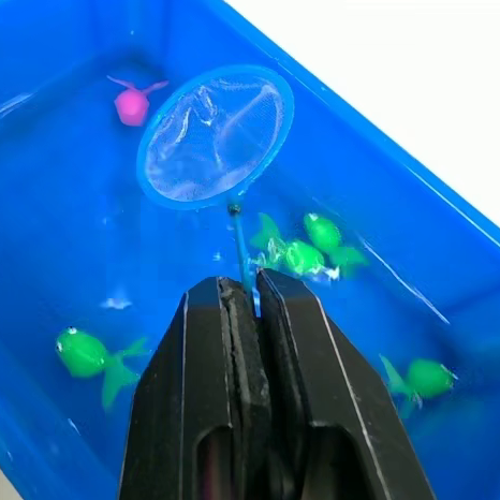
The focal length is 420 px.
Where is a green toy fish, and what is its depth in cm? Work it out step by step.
Location: (429, 380)
Edges: (415, 403), (419, 358)
Span in the image = sqrt((419 - 415)^2 + (403 - 358)^2) = 45 px
Actual span: about 2.1 cm
Depth = focal length * actual span / span in the image = 420 * 2.1 / 45 = 19.6 cm
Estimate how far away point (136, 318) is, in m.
0.187
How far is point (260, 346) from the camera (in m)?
0.074
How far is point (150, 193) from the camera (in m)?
0.185
